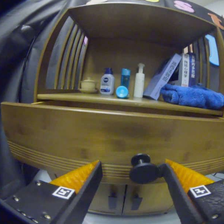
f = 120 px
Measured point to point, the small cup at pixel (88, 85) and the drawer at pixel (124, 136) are 42.3 cm apart.
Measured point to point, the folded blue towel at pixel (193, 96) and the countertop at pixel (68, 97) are 30.6 cm apart.
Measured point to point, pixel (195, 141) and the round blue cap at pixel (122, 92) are 21.2 cm apart.
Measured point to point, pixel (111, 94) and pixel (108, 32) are 37.3 cm apart.
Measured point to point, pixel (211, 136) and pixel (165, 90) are 26.9 cm apart.
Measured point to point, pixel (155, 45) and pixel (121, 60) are 21.9 cm apart.
